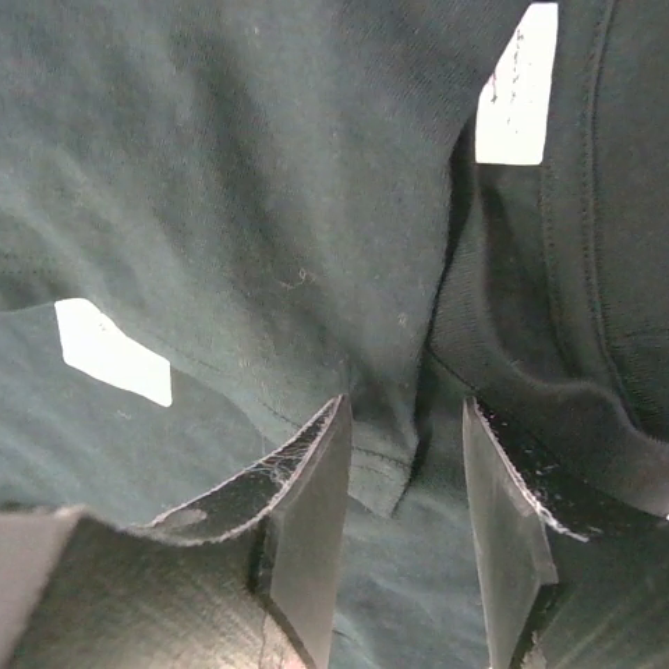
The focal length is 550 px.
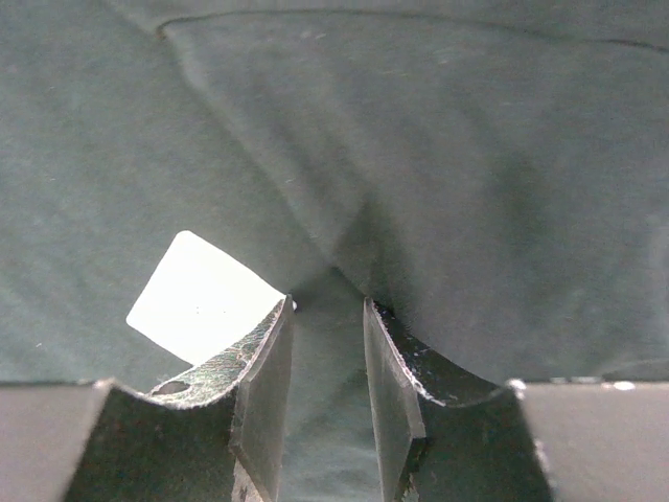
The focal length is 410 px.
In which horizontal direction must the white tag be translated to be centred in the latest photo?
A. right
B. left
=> A
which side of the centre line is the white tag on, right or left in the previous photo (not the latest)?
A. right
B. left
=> A
